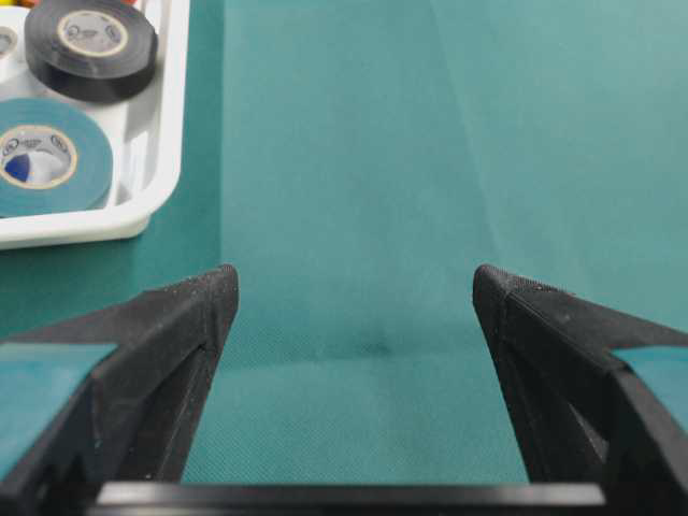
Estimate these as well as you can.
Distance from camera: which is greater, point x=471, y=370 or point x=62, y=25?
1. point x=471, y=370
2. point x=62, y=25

2

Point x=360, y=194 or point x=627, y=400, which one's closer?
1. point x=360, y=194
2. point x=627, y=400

2

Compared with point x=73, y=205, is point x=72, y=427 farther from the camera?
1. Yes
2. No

2

